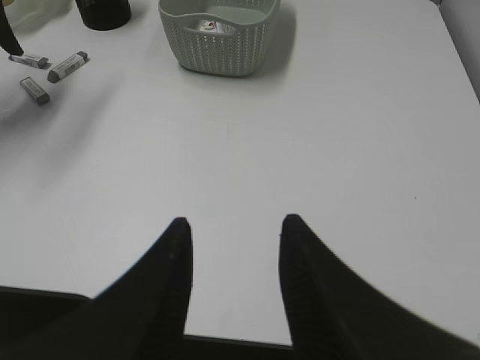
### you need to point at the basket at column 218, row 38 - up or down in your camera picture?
up

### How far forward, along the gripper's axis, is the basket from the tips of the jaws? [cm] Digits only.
38

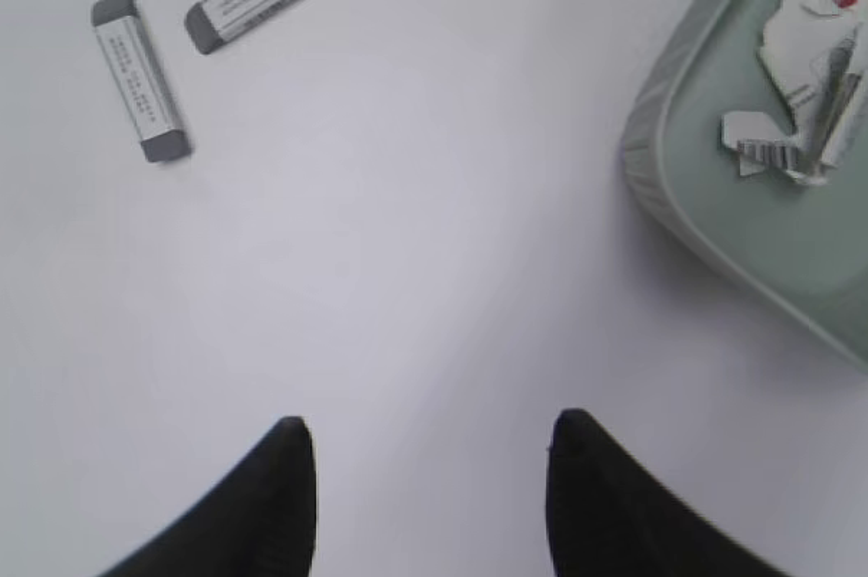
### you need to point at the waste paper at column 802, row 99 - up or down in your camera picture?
up

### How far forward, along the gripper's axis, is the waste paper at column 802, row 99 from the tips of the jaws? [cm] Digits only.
18

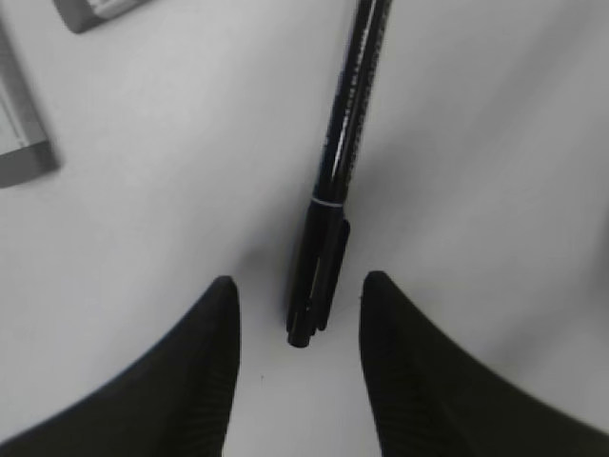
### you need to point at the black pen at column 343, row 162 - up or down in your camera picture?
up

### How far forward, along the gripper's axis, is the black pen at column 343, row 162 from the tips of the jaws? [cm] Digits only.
2

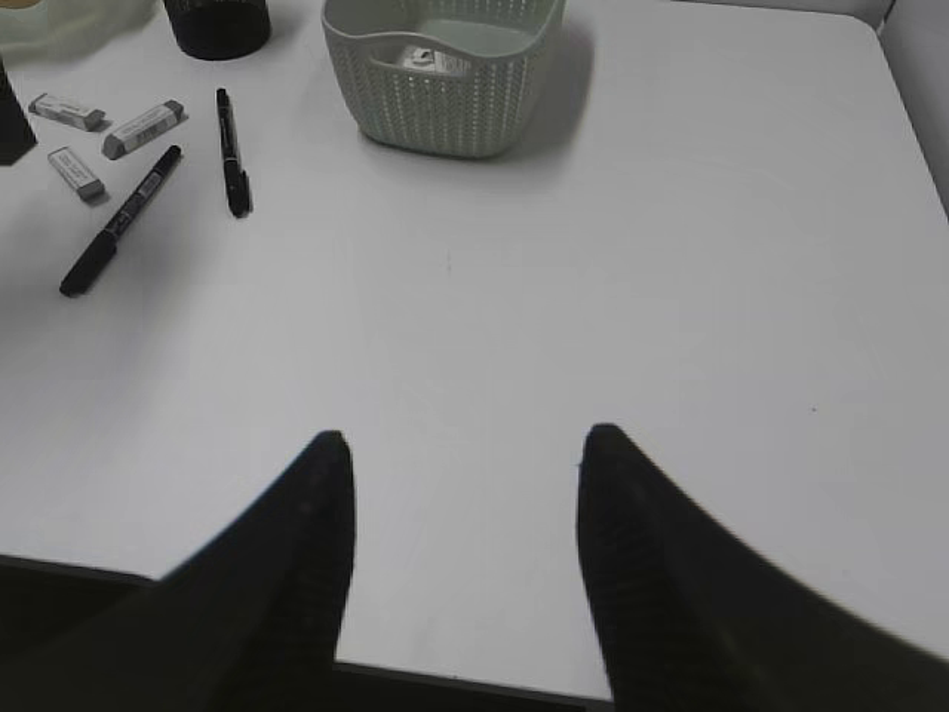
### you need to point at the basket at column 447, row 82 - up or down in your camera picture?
up

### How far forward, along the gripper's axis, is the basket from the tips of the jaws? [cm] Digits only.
38

